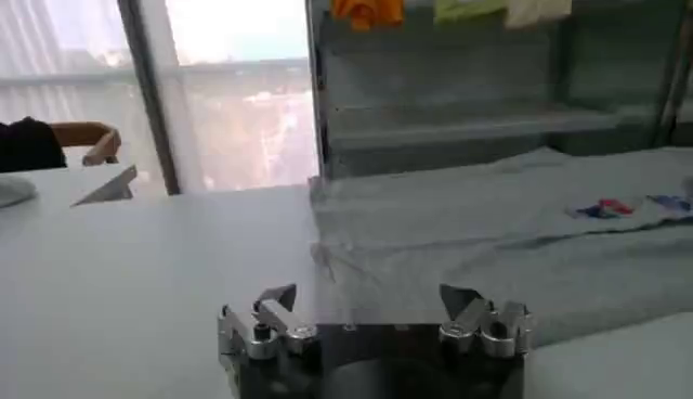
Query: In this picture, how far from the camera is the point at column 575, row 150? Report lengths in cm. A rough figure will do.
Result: ~132 cm
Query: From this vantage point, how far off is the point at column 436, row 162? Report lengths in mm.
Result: ~1438 mm
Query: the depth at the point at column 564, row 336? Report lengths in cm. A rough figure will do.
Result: ~22 cm
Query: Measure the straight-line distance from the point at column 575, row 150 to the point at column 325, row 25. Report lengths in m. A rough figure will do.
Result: ~1.02 m
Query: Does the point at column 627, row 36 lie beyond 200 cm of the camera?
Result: no
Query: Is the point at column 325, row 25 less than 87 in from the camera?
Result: yes
